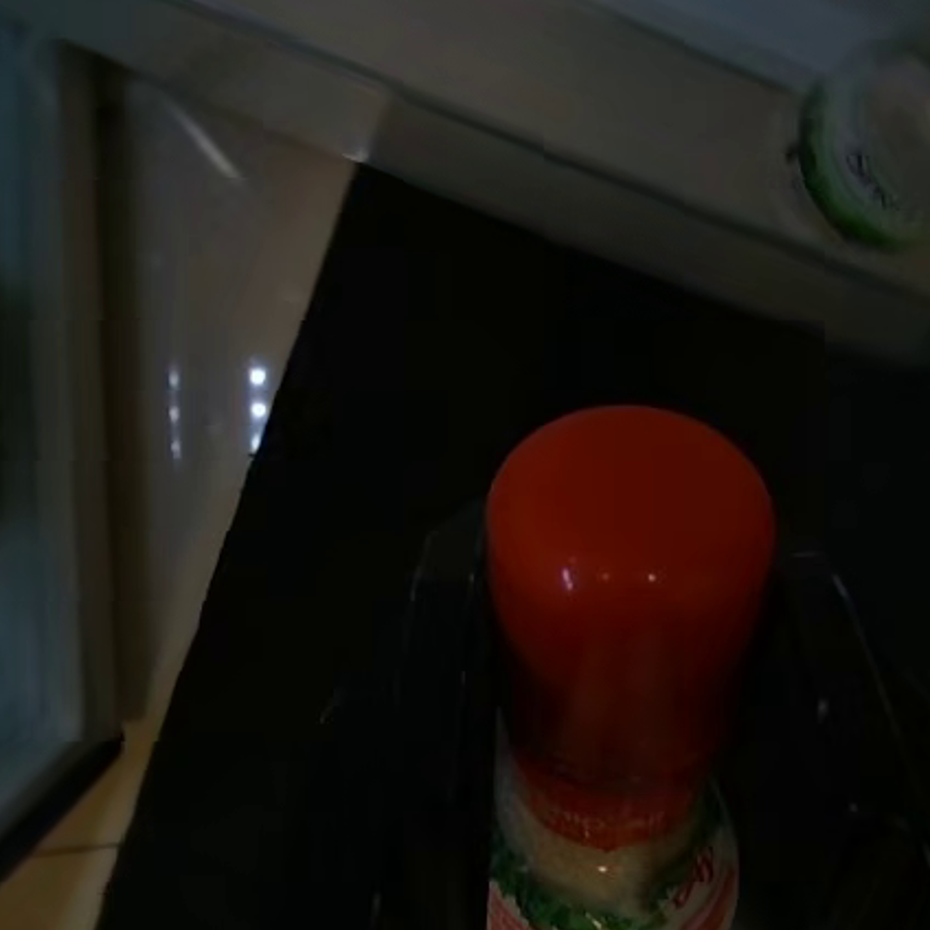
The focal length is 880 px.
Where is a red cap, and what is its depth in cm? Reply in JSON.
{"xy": [628, 518], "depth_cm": 7.2}
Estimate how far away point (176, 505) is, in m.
0.566
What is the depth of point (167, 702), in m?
0.562
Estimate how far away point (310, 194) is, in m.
0.578
